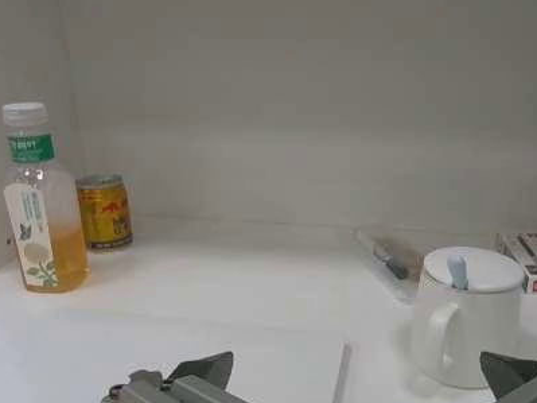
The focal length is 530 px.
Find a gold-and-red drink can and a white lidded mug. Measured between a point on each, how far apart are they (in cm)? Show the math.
Gold-and-red drink can: pixel (102, 212), depth ≈ 67.6 cm
White lidded mug: pixel (466, 314), depth ≈ 42.4 cm
Difference in the image plane ≈ 41.2 cm
Depth difference = 67.6 − 42.4 = 25.2 cm
Distance = √(difference in the image plane² + depth difference²) = √(41.2² + 25.2²) = 48.3 cm
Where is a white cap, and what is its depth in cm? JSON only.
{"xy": [26, 115], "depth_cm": 53.4}
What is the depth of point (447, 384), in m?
0.452
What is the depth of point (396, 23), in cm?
68.8
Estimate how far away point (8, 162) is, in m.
0.652
